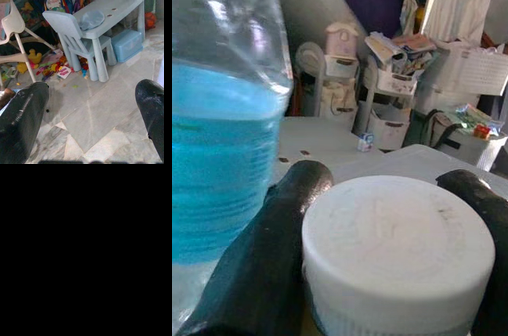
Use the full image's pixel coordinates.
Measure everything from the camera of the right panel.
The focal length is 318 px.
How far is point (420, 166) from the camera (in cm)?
52.8
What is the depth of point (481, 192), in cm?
7.7
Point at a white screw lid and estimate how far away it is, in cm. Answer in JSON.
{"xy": [398, 249], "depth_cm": 5.6}
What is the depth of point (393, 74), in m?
1.35
